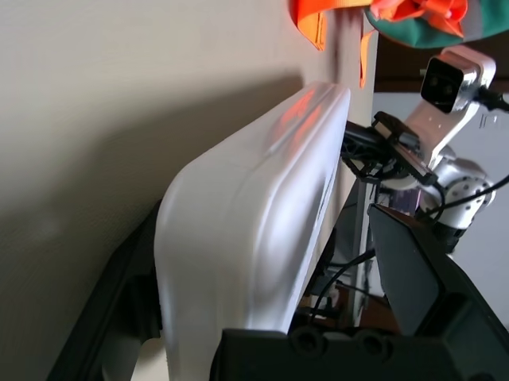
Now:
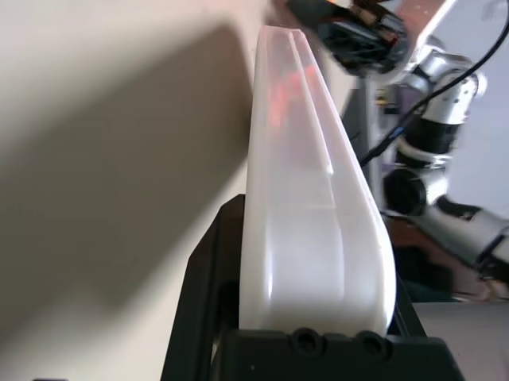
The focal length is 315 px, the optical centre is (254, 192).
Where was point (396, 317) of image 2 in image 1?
on the gripper
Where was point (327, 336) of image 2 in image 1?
on the gripper
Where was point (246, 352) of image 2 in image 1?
on the gripper
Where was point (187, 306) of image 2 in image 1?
on the gripper
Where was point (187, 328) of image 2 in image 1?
on the gripper
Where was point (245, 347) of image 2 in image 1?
on the gripper
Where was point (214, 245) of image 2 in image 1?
on the gripper
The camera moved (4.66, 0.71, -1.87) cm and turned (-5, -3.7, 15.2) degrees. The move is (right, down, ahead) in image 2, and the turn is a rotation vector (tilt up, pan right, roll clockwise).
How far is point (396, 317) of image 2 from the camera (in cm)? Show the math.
Match in image 1: it moves with the camera, so can't triangulate
Estimated depth ≈ 7.4 cm
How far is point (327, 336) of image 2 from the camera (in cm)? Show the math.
Match in image 1: it moves with the camera, so can't triangulate
Estimated depth ≈ 6.1 cm
